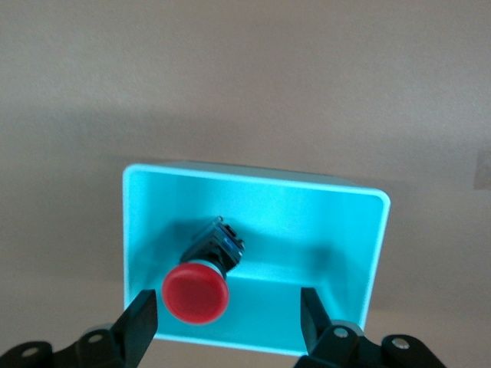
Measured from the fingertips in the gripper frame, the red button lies 1.8cm left, 0.6cm up and 0.3cm back.
